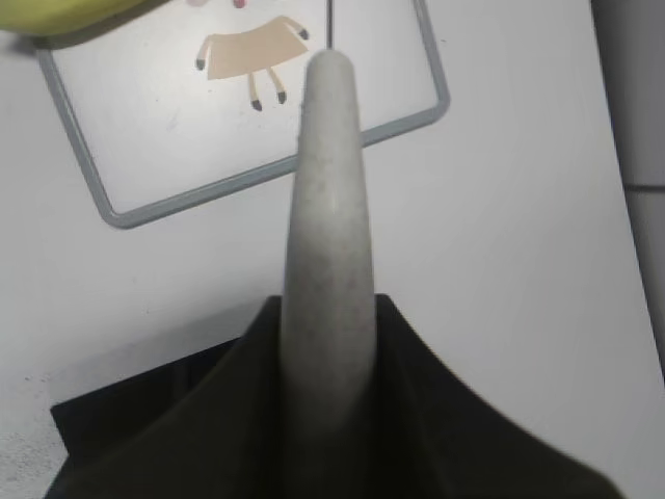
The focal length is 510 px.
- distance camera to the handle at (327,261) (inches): 4
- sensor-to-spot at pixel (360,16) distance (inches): 12
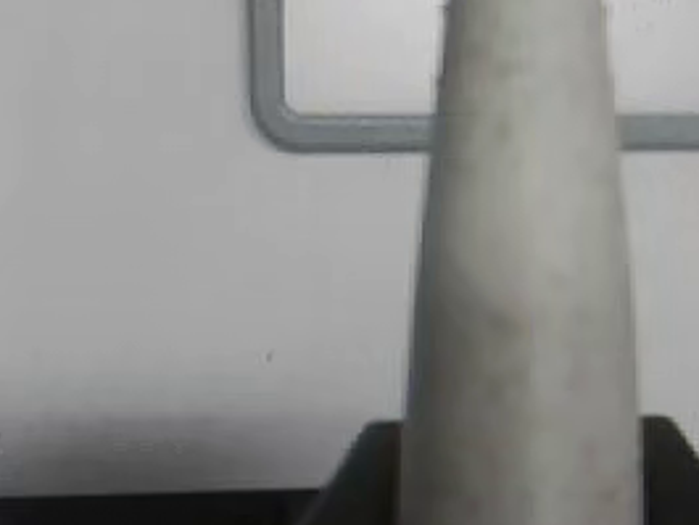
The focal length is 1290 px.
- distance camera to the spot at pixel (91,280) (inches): 13
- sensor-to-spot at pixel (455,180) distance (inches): 4
